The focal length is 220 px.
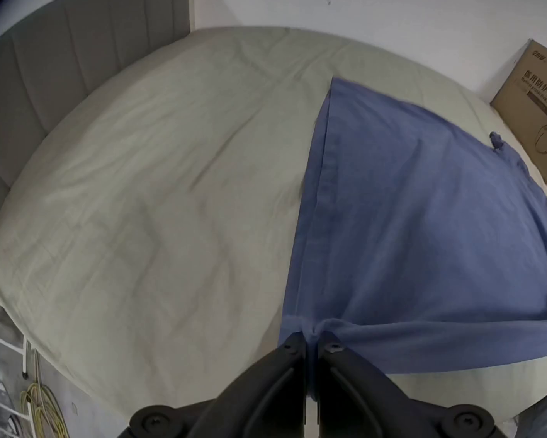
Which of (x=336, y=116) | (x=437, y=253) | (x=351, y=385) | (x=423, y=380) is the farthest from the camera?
(x=336, y=116)

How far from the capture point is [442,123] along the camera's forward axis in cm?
33.1

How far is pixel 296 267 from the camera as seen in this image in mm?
178

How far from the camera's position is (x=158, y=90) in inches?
14.25

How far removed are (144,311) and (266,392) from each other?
0.144 metres

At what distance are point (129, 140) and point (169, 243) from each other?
203 mm

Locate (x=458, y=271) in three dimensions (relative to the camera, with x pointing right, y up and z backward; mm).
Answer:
(202, -53, -178)

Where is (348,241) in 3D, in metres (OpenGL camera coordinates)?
(0.068, -0.020, -0.192)

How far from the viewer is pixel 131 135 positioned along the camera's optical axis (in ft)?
0.922

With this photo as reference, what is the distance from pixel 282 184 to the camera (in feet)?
0.741

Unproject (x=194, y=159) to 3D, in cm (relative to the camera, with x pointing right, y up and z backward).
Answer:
(-9.3, 7.0, -24.5)

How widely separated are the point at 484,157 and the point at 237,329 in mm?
526

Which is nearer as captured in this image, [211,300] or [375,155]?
[211,300]

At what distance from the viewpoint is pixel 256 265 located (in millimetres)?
179

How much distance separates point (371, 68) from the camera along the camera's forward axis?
0.478 m

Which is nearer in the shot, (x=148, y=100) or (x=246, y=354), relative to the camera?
(x=246, y=354)

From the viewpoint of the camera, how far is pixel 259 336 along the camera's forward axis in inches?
5.83

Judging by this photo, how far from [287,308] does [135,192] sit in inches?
8.01

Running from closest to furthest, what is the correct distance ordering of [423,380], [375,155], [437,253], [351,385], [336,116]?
[351,385] → [423,380] → [437,253] → [375,155] → [336,116]

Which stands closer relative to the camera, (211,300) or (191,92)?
(211,300)

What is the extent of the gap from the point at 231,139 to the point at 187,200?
0.100 metres

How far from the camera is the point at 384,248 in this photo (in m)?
0.189

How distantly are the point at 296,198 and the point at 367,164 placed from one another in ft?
0.351
